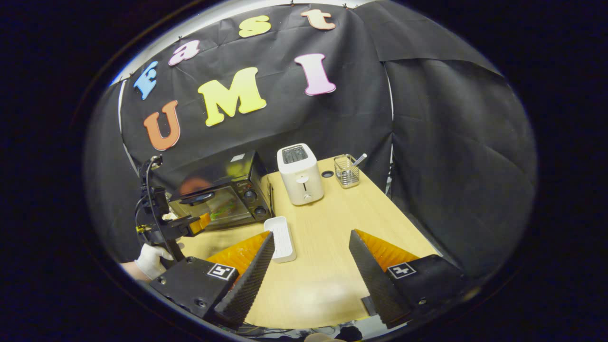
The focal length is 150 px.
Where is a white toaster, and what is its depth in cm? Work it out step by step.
Position in the image: (300, 174)
Edges: (282, 179), (318, 169)
Size in the image = sqrt((318 - 282)^2 + (179 - 169)^2) = 37 px
True size: about 11.7 cm
Distance from the camera = focal length * true size / size in the image = 150 * 11.7 / 37 = 47.4 cm
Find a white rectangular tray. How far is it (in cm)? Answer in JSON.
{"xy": [281, 232], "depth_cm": 41.7}
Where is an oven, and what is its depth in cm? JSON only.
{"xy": [218, 196], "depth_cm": 39.6}
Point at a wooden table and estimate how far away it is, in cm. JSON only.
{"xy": [342, 223], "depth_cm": 42.4}
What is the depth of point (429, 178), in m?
0.662
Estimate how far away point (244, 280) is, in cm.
6.1
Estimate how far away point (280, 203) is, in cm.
56.3
